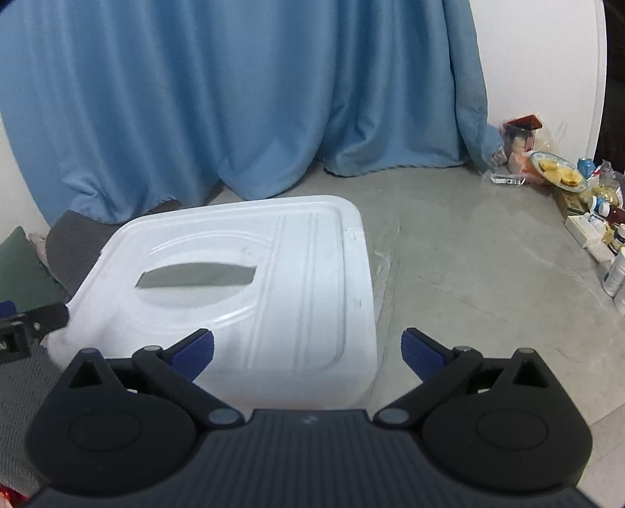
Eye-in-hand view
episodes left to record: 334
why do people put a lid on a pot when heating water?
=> It keeps the heat in so the water boils faster.
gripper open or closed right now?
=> open
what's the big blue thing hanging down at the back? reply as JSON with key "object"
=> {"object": "curtain"}
Given the spot at pixel <283, 176> and the grey floor at <469, 274>, return the one farther from the camera. Answer in a sentence.
=> Depth comparison of the spot at pixel <283, 176> and the grey floor at <469, 274>: the farther is the spot at pixel <283, 176>.
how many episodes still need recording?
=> There are 334 episodes left to record.
Please tell me the depth of the spot at pixel <277, 328> as seen from the camera. Answer in a sentence.
=> The camera is separated from the spot at pixel <277, 328> by 20.0 centimetres.
Give me the range from the camera to the spot at pixel <116, 467>. Answer in a sentence.
=> Seen from the camera, the spot at pixel <116, 467> lies at a depth of 3.4 centimetres.
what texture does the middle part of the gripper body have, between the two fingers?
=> It has fine parallel ridges running along it.
